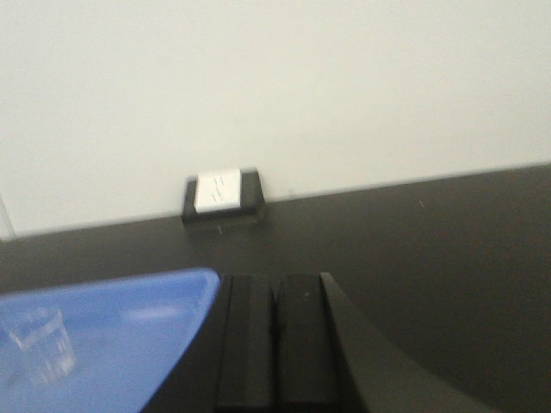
the surface at column 517, row 372/the surface at column 126, row 273 farther from lens ... The surface at column 126, row 273
the surface at column 164, row 245 → the surface at column 86, row 371 length ... 31.5 centimeters
the surface at column 180, row 140 depth estimate ... 85.7 centimeters
estimated depth of the surface at column 164, row 245 ... 73.9 centimeters
